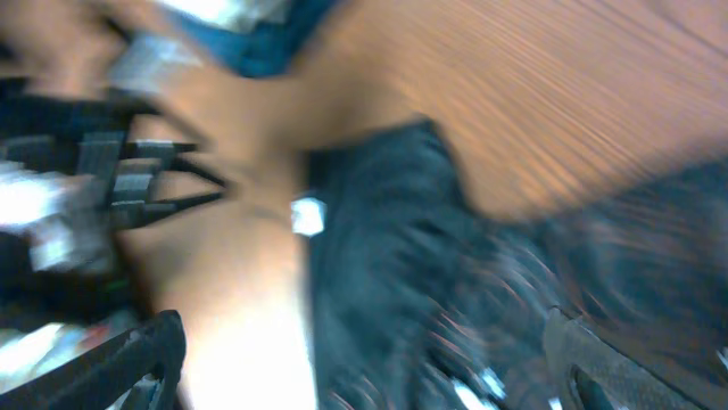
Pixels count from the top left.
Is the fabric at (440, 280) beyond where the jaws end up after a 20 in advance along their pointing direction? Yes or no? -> No.
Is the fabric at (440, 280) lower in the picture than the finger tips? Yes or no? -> No.
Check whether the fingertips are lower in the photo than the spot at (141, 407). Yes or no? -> No.
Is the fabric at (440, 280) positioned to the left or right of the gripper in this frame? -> Confirmed: right.
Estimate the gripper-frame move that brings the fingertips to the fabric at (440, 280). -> It's 2.8 in to the right, 5.2 in down and 8.0 in forward in the gripper's frame.
